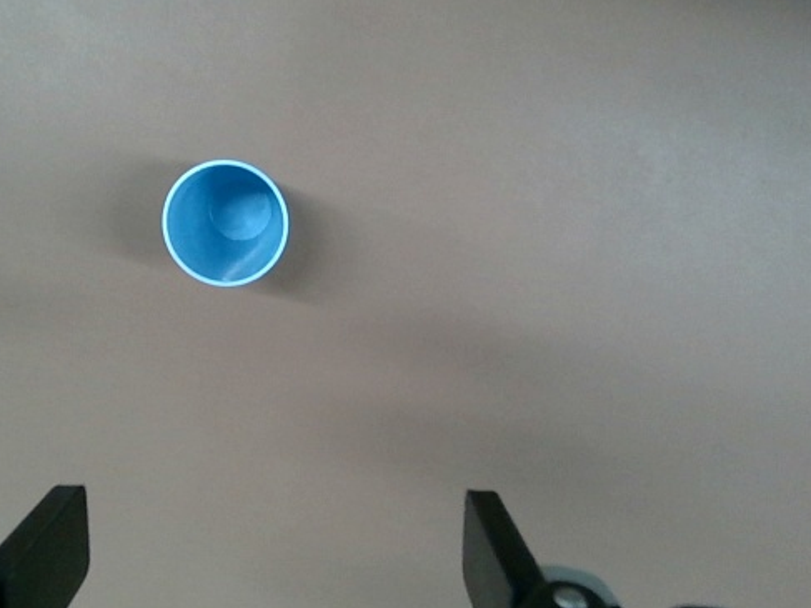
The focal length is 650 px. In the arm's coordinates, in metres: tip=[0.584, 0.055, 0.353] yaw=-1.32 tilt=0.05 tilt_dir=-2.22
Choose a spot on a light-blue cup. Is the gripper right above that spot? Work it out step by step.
Light-blue cup: pixel (225, 220)
Going straight down, the gripper lands at: (290, 273)
Offset right in the picture ~ -0.051 m
Offset up in the picture ~ 0.043 m
Picture right, in the arm's axes = (cos(yaw), sin(yaw)) = (cos(-1.32), sin(-1.32)) = (0.248, -0.969)
Picture up, in the arm's axes = (-sin(yaw), cos(yaw)) = (0.969, 0.248)
Move = offset right * picture right + offset up * picture up = -0.051 * (0.248, -0.969) + 0.043 * (0.969, 0.248) = (0.029, 0.060) m
Target = tip + move = (0.584, 0.055) + (0.029, 0.060) = (0.613, 0.115) m
Length of the move = sqrt(0.029**2 + 0.060**2) = 0.067 m
Lined up (within 0.02 m)? 0.067 >= 0.02, so no
